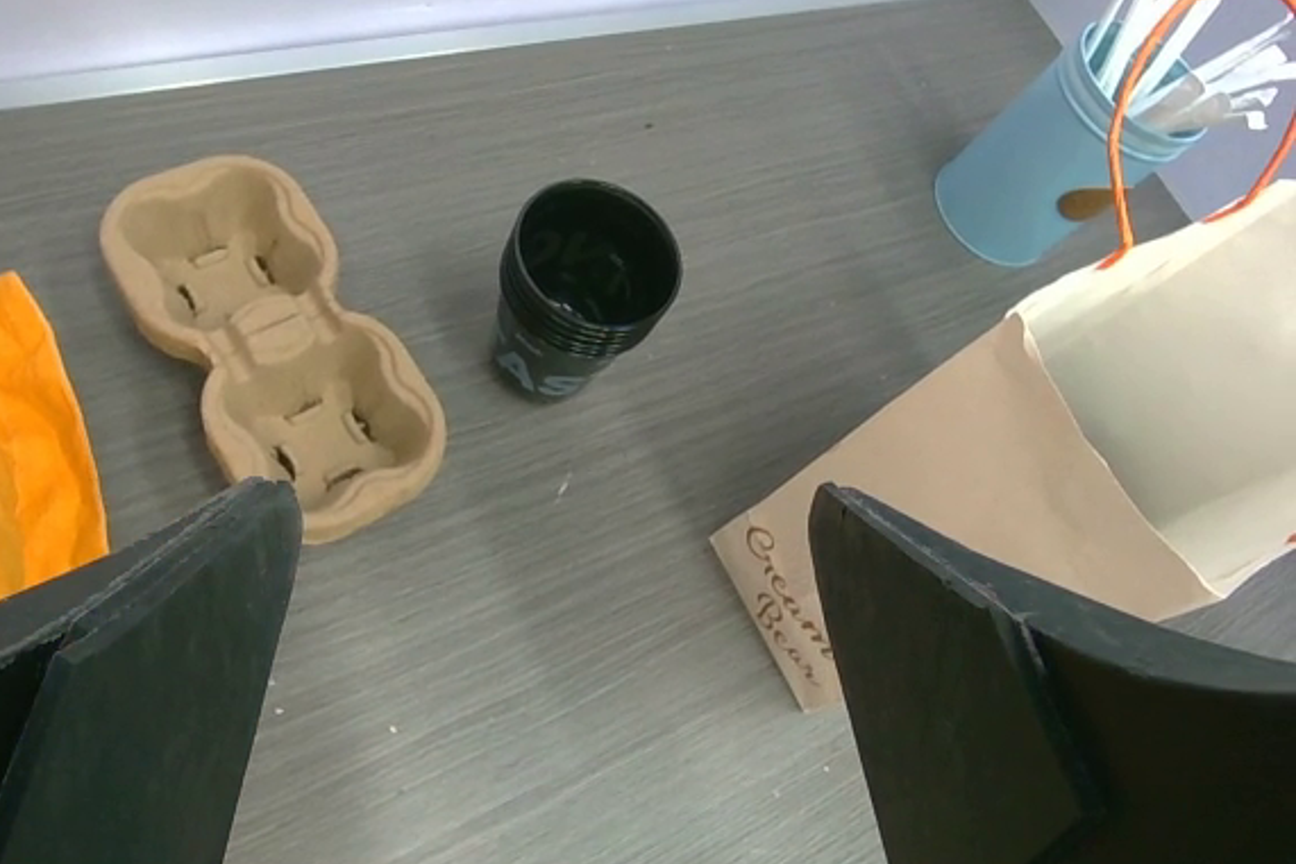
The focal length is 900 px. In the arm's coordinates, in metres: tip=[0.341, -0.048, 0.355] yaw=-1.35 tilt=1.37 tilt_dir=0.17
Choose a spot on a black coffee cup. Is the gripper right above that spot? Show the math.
Black coffee cup: at (593, 259)
Where the gripper would land: (384, 735)
Gap right in the image ≈ 0.089 m
Gap up in the image ≈ 0.246 m
Image right, in the arm's axes = (cos(yaw), sin(yaw)) = (cos(-1.35), sin(-1.35)) = (0.219, -0.976)
Image up, in the arm's axes = (-sin(yaw), cos(yaw)) = (0.976, 0.219)
Move = gap right × image right + gap up × image up = 0.089 × (0.219, -0.976) + 0.246 × (0.976, 0.219) = (0.260, -0.033) m
Target = tip + move = (0.341, -0.048) + (0.260, -0.033) = (0.601, -0.081) m
Distance to move = √(0.260² + (-0.033)²) = 0.262 m
Lined up (within 0.02 m)? 0.262 ≥ 0.02, so no
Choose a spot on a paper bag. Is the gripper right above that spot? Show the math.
Paper bag: at (1151, 420)
Where the gripper would land: (384, 735)
Gap right in the image ≈ 0.336 m
Gap up in the image ≈ 0.128 m
Image right, in the arm's axes = (cos(yaw), sin(yaw)) = (cos(-1.35), sin(-1.35)) = (0.219, -0.976)
Image up, in the arm's axes = (-sin(yaw), cos(yaw)) = (0.976, 0.219)
Move = gap right × image right + gap up × image up = 0.336 × (0.219, -0.976) + 0.128 × (0.976, 0.219) = (0.199, -0.300) m
Target = tip + move = (0.341, -0.048) + (0.199, -0.300) = (0.540, -0.348) m
Distance to move = √(0.199² + (-0.300)²) = 0.360 m
Lined up (within 0.02 m)? 0.360 ≥ 0.02, so no
